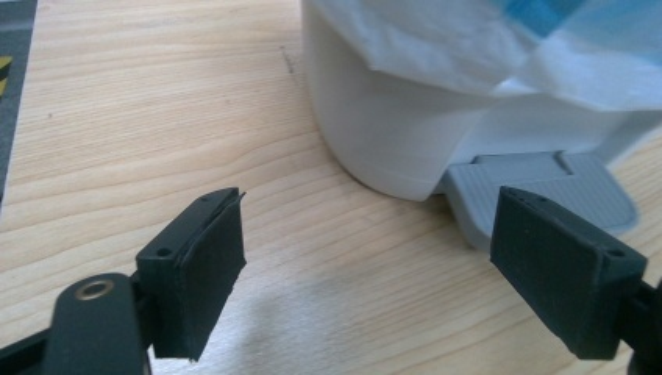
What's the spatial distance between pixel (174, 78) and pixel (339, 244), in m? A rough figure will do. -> 0.14
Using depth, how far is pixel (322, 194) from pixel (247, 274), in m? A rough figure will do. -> 0.05
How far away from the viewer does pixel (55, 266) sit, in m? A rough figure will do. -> 0.14
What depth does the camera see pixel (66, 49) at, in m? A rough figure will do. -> 0.21
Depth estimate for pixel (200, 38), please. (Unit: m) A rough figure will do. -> 0.22
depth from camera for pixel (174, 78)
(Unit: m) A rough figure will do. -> 0.20
